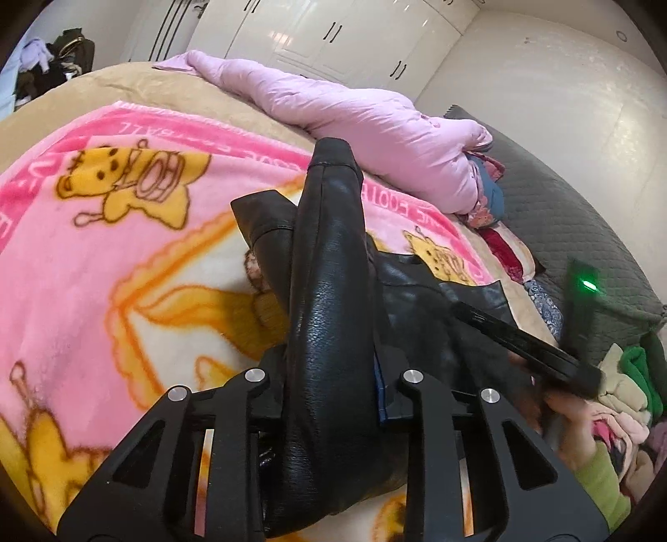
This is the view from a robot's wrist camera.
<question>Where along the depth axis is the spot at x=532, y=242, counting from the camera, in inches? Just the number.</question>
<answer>43</answer>
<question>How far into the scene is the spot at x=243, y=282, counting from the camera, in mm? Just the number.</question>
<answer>249</answer>
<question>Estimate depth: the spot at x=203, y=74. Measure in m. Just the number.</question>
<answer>0.85</answer>
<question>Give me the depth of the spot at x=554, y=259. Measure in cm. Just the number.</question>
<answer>98</answer>
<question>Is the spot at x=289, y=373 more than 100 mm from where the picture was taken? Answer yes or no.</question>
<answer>no</answer>
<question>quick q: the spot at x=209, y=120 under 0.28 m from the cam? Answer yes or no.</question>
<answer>no</answer>
